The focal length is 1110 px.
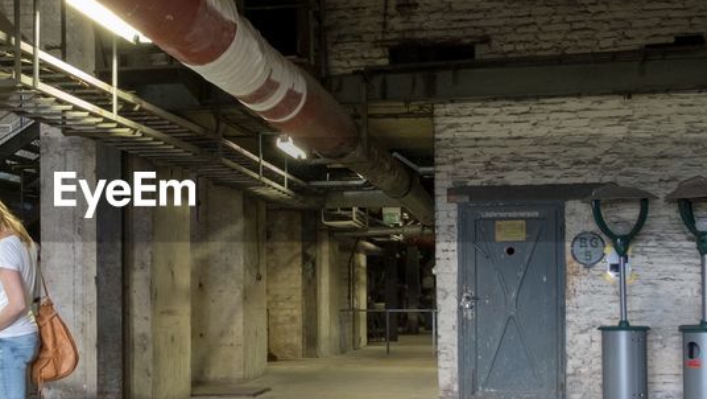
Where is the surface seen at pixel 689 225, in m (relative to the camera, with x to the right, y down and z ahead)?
(3.13, 0.24, 10.71)

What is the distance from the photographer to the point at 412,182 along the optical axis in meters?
15.2

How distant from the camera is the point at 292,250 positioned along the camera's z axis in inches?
797

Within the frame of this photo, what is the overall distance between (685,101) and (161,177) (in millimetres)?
5555

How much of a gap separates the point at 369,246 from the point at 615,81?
1660 centimetres

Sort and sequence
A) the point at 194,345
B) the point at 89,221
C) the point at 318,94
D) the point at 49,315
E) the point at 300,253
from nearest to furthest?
the point at 49,315
the point at 318,94
the point at 89,221
the point at 194,345
the point at 300,253

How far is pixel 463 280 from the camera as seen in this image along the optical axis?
11.6m

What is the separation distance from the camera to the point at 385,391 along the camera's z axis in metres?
13.7

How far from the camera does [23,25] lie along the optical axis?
296 inches

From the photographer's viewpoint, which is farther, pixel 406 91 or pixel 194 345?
pixel 194 345

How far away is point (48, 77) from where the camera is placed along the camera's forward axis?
7.65 meters

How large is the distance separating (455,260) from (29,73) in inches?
223

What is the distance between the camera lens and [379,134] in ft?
48.3

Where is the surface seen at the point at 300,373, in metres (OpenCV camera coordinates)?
(-0.83, 2.65, 17.01)

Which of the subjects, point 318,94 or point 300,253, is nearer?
point 318,94

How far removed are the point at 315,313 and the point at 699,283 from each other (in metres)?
11.2

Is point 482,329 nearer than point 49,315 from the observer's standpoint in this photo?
No

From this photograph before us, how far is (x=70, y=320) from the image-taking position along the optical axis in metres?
10.9

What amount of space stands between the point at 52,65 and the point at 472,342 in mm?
5823

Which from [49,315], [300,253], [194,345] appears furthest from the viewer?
[300,253]

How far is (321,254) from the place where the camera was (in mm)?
21803

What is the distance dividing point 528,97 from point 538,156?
2.12 ft

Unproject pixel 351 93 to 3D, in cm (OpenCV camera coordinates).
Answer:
(-3, -110, 1157)
